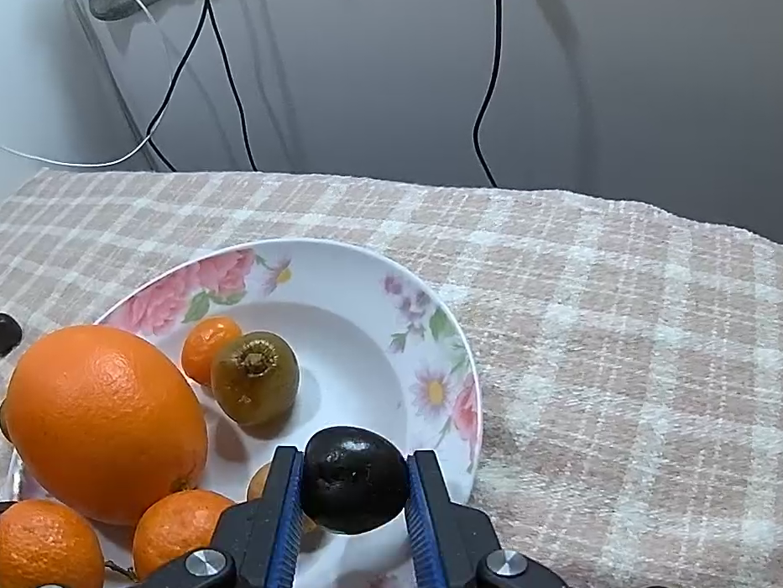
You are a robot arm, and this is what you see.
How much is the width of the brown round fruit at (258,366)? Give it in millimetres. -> roughly 33 mm
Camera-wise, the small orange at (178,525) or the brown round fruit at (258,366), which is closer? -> the small orange
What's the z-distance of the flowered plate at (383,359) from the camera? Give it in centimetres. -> roughly 18.1 cm
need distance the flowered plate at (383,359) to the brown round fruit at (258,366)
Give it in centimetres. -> roughly 4.4 cm
